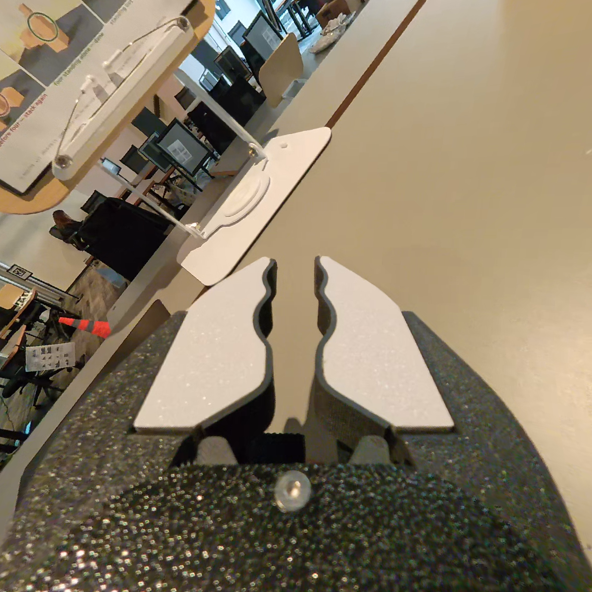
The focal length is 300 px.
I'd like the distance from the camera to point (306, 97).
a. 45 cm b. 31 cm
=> a. 45 cm
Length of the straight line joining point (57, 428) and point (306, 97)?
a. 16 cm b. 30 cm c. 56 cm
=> c. 56 cm
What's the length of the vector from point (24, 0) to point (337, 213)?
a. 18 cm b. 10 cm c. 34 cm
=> c. 34 cm
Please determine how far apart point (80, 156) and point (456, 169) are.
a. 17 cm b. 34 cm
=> b. 34 cm
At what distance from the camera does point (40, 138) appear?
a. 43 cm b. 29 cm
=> b. 29 cm
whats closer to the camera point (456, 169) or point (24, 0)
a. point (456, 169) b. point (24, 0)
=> a. point (456, 169)
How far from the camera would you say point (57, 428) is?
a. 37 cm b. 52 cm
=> a. 37 cm
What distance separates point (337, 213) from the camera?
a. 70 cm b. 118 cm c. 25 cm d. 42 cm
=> c. 25 cm
